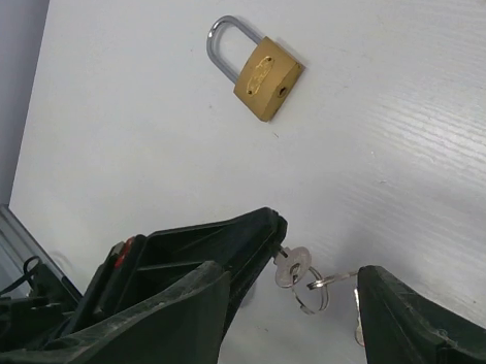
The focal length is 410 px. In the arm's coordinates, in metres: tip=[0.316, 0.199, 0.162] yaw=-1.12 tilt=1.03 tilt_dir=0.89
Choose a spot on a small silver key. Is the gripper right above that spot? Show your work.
Small silver key: at (293, 262)
Going straight down, the gripper lands at: (424, 248)
Offset right in the picture ≈ -0.020 m
Offset up in the picture ≈ 0.000 m
Picture right, in the arm's axes = (cos(yaw), sin(yaw)) = (cos(-1.12), sin(-1.12)) = (0.436, -0.900)
Picture up, in the arm's axes = (-sin(yaw), cos(yaw)) = (0.900, 0.436)
Move = offset right × picture right + offset up × picture up = -0.020 × (0.436, -0.900) + 0.000 × (0.900, 0.436) = (-0.009, 0.018) m
Goal = tip + move = (0.316, 0.199) + (-0.009, 0.018) = (0.307, 0.217) m
Distance to move = √((-0.009)² + 0.018²) = 0.02012 m
Lined up (within 0.02 m)? 0.02012 ≥ 0.02, so no
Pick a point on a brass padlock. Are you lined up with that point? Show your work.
Brass padlock: at (270, 73)
Going straight down, the gripper lands at: (424, 248)
Offset right in the picture ≈ -0.121 m
Offset up in the picture ≈ 0.140 m
Picture right, in the arm's axes = (cos(yaw), sin(yaw)) = (cos(-1.12), sin(-1.12)) = (0.436, -0.900)
Picture up, in the arm's axes = (-sin(yaw), cos(yaw)) = (0.900, 0.436)
Move = offset right × picture right + offset up × picture up = -0.121 × (0.436, -0.900) + 0.140 × (0.900, 0.436) = (0.073, 0.170) m
Goal = tip + move = (0.316, 0.199) + (0.073, 0.170) = (0.389, 0.369) m
Distance to move = √(0.073² + 0.170²) = 0.185 m
Lined up (within 0.02 m)? 0.185 ≥ 0.02, so no
